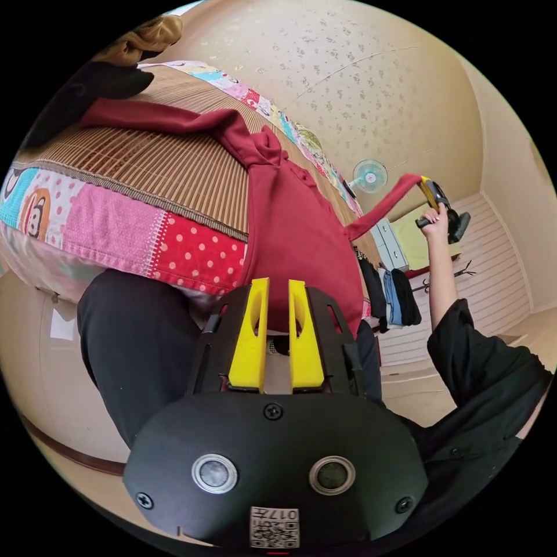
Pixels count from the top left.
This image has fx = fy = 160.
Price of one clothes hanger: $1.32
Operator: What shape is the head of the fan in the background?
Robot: It's round.
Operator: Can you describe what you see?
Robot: I see a red long-sleeved garment spread over a bed with a slatted mat, with a yellow-fingered gripper in front and a person in dark clothes holding another gripper at one of its sleeves.
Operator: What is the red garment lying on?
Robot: The red garment is lying on the bed, on top of the brown slatted mat.
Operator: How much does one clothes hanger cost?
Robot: It costs $1.32.
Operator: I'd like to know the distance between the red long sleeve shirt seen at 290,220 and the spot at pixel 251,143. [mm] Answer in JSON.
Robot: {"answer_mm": 226}
